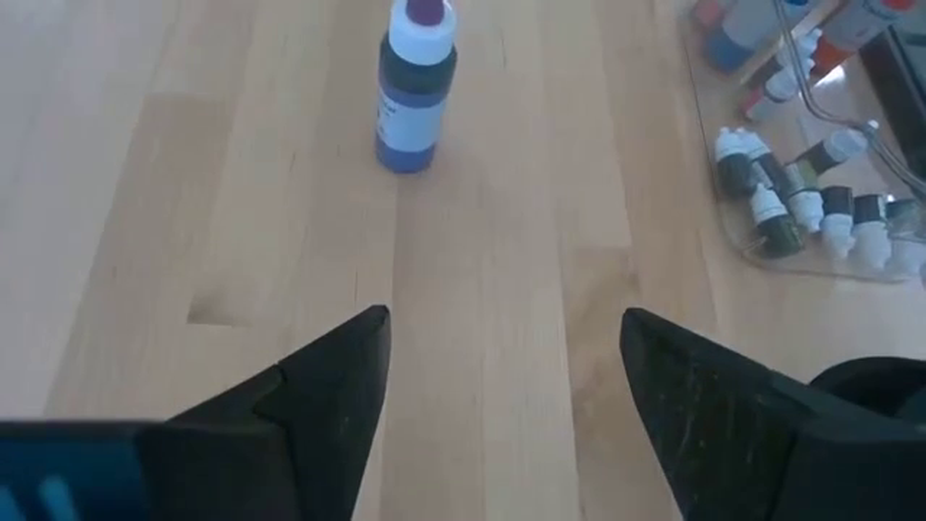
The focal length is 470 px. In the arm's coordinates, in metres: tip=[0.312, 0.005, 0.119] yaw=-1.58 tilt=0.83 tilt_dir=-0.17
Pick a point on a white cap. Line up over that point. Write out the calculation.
White cap: at (420, 42)
Going straight down, the gripper lands at: (437, 413)
Offset right in the picture ≈ -0.022 m
Offset up in the picture ≈ 0.133 m
Picture right, in the arm's axes = (cos(yaw), sin(yaw)) = (cos(-1.58), sin(-1.58)) = (-0.009, -1.000)
Picture up, in the arm's axes = (-sin(yaw), cos(yaw)) = (1.000, -0.009)
Move = offset right * picture right + offset up * picture up = -0.022 * (-0.009, -1.000) + 0.133 * (1.000, -0.009) = (0.133, 0.021) m
Target = tip + move = (0.312, 0.005) + (0.133, 0.021) = (0.445, 0.026) m
Distance to move = sqrt(0.133^2 + 0.021^2) = 0.135 m
Lined up already (within 0.02 m)? 0.135 >= 0.02, so no
